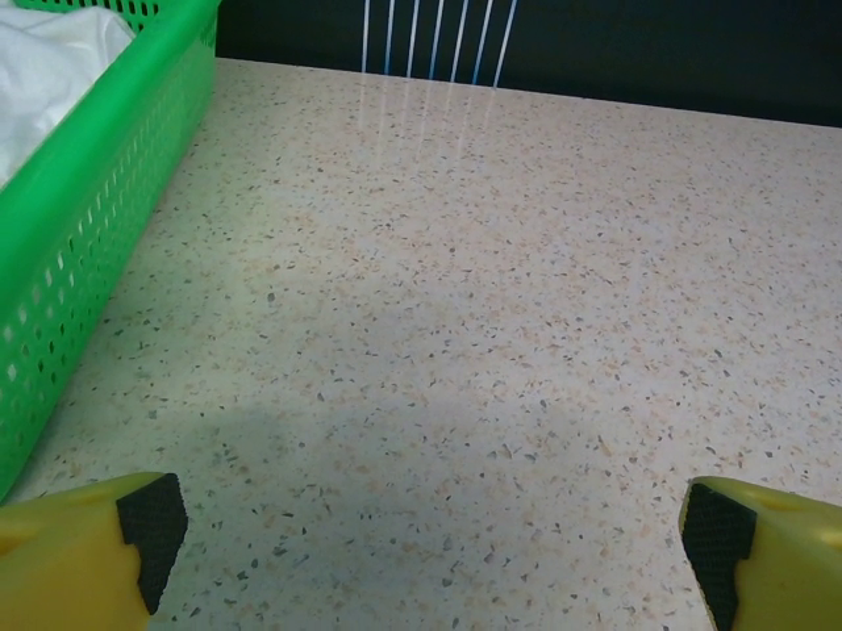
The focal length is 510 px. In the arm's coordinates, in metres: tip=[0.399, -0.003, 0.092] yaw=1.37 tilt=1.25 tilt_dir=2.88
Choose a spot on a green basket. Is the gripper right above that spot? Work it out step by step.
Green basket: at (76, 204)
Going straight down, the gripper lands at: (387, 618)
Gap right in the picture ≈ -0.086 m
Gap up in the picture ≈ 0.061 m
Picture right, in the arm's axes = (cos(yaw), sin(yaw)) = (cos(1.37), sin(1.37)) = (0.199, 0.980)
Picture up, in the arm's axes = (-sin(yaw), cos(yaw)) = (-0.980, 0.199)
Move = gap right · picture right + gap up · picture up = -0.086 · (0.199, 0.980) + 0.061 · (-0.980, 0.199) = (-0.077, -0.072) m
Target = tip + move = (0.399, -0.003) + (-0.077, -0.072) = (0.322, -0.075) m
Length of the move = √((-0.077)² + (-0.072)²) = 0.105 m
Lined up (within 0.02 m)? 0.105 ≥ 0.02, so no
